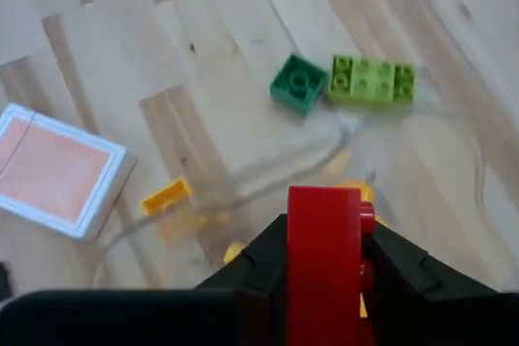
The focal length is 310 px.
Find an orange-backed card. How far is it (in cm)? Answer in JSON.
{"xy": [54, 170], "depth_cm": 21.1}
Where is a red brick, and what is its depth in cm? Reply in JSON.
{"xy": [324, 252], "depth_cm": 8.1}
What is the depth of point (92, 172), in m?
0.21
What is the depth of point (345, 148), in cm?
24.0
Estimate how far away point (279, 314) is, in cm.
7.0
